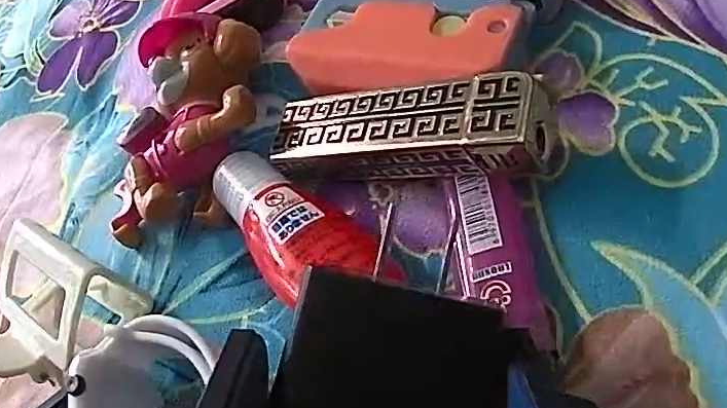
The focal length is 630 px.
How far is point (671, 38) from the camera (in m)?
0.164
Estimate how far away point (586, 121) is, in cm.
16.3
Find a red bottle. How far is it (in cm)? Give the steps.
Pixel: (292, 231)
Edges: (257, 266), (313, 197)
Apparent span = √((313 − 257)² + (266 − 197)²) = 89 px
True span ≈ 2.3 cm
Distance = focal length × true span / apparent span = 630 × 2.3 / 89 = 16.3 cm
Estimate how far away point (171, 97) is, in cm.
19.6
